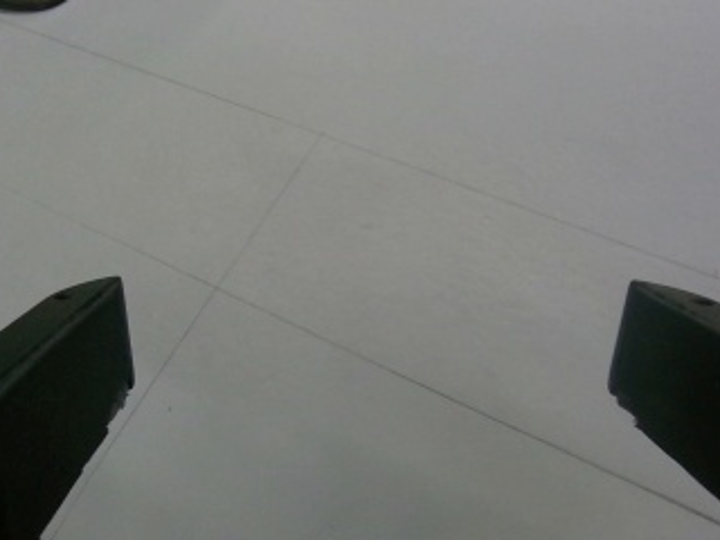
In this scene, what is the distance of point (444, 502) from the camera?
16.2 cm

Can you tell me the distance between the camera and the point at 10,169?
0.718ft

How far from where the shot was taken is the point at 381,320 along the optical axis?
0.631 feet

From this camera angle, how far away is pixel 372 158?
0.231 metres

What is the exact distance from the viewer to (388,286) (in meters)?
0.199

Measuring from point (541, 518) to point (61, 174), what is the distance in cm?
24.1

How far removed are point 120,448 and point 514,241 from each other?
173 mm

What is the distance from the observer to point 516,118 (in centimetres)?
24.7

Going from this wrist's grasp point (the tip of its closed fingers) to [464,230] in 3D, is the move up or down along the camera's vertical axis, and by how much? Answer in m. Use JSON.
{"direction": "up", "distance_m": 0.023}

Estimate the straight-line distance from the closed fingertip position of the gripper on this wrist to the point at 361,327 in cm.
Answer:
7.9

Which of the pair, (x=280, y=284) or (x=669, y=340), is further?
(x=280, y=284)

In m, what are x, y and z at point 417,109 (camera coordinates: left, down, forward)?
(-0.028, -0.081, 0.247)

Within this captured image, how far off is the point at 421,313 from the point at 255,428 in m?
0.076

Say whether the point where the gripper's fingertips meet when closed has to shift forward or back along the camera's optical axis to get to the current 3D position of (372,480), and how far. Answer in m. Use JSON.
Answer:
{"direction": "forward", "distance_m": 0.052}

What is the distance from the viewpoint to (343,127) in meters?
0.240

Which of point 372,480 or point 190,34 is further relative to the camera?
point 190,34

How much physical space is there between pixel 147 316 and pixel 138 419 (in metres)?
0.040

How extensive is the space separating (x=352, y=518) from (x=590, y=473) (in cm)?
8.1

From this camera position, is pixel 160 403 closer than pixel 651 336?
No

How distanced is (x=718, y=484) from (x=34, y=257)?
22.9 centimetres

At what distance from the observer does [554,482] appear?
0.167 m

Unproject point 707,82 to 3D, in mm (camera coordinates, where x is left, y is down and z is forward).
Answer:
(-178, -97, 264)

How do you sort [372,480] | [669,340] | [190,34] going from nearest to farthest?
[669,340]
[372,480]
[190,34]

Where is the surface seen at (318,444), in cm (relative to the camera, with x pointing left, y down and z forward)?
(1.5, 6.0, 16.9)

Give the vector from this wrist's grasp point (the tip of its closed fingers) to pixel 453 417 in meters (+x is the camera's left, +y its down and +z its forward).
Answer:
(-0.032, 0.046, 0.063)

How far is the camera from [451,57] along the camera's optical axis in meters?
0.267

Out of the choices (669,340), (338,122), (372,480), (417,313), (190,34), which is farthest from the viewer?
(190,34)
